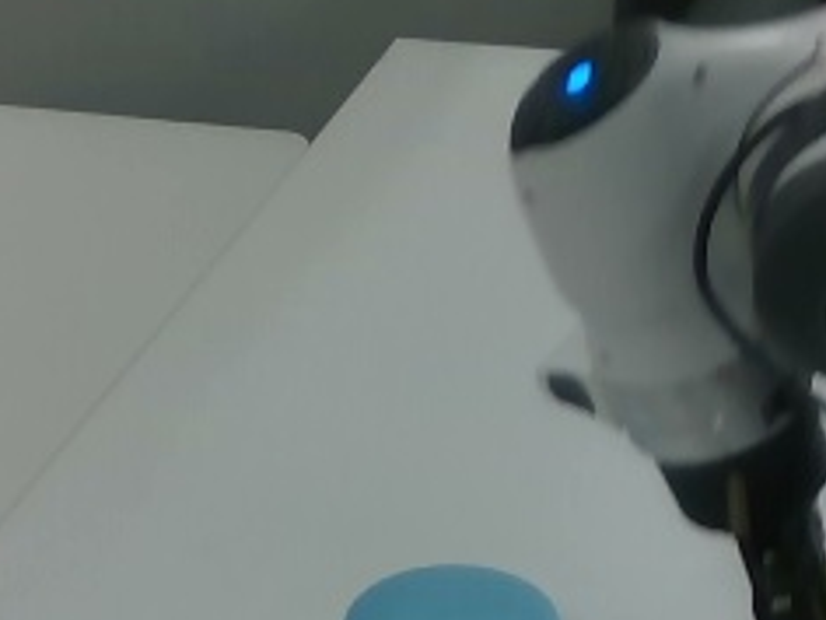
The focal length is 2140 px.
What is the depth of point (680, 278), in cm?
85.9
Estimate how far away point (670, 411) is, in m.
0.906
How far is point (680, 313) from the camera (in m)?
0.873
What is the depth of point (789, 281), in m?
0.782
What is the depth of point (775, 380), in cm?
90.2
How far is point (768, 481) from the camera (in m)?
0.935
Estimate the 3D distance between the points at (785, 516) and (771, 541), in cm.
1.4
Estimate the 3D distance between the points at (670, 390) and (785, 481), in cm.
8.0
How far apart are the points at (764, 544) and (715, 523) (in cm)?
2.4
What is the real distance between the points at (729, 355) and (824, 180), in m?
0.126
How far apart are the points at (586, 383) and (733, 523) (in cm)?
9.1
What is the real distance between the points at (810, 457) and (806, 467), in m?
0.005
